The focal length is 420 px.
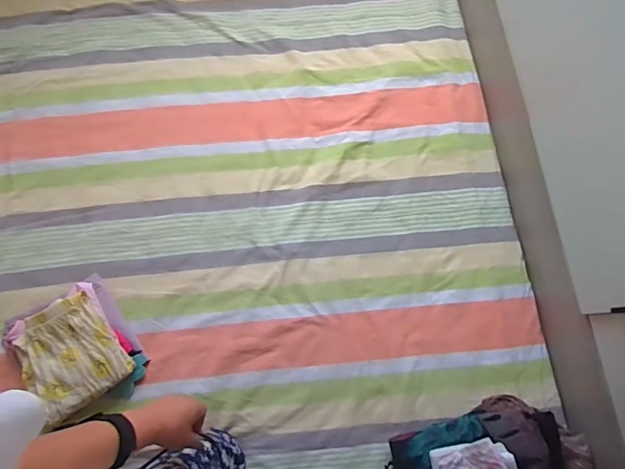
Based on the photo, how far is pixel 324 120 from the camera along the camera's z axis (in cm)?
112.7

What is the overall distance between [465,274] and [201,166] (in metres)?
0.711

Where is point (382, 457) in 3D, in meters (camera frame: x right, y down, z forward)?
(0.153, 0.492, 0.936)

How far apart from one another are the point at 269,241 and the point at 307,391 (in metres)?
0.360

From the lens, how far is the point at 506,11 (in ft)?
3.435

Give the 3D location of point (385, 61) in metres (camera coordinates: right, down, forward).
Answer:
(0.193, -0.464, 1.142)

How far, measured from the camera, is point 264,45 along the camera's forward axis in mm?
1155

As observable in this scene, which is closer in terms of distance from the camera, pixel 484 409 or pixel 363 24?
pixel 484 409

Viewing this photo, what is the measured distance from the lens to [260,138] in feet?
3.732

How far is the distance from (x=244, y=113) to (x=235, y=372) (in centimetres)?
65.6

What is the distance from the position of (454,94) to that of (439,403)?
79.2 cm

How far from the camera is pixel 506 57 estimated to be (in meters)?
1.078

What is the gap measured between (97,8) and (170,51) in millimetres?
223

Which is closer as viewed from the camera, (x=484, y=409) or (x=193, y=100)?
(x=484, y=409)

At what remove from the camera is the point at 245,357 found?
0.961m

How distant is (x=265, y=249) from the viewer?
3.324 ft

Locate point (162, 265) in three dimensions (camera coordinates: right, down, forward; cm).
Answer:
(-36.4, 7.6, 100.2)

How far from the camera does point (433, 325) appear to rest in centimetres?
101.9

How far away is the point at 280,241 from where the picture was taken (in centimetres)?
103.1

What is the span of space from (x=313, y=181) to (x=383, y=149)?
202 mm

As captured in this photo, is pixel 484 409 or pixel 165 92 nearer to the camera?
pixel 484 409
